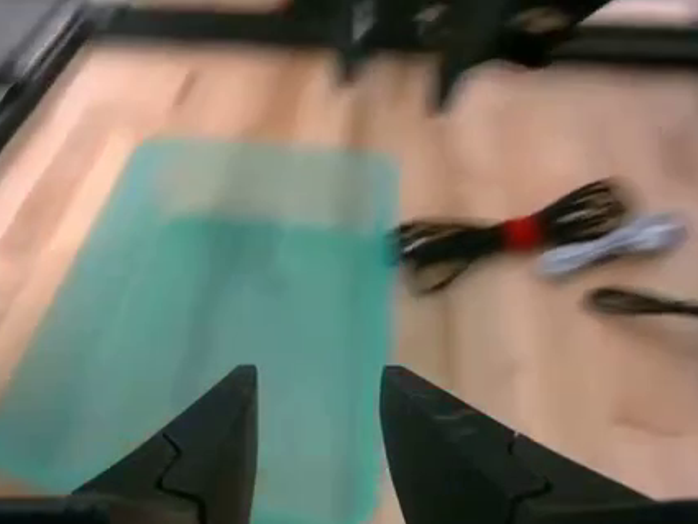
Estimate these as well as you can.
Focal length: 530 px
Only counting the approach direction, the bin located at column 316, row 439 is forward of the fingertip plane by 0.168 metres.
